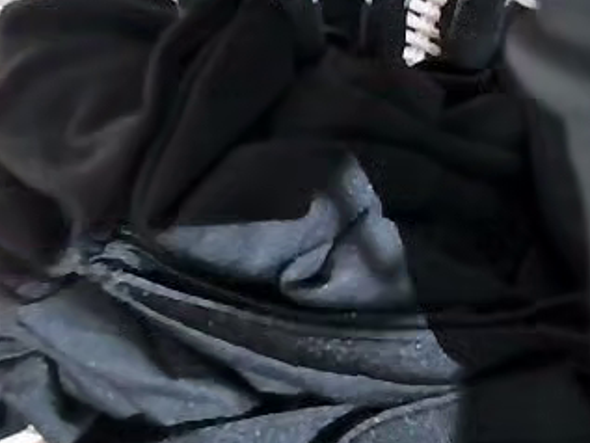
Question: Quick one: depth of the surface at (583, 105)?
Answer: 60 millimeters

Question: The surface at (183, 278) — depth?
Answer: 115 millimeters

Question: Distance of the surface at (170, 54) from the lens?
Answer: 126 millimeters

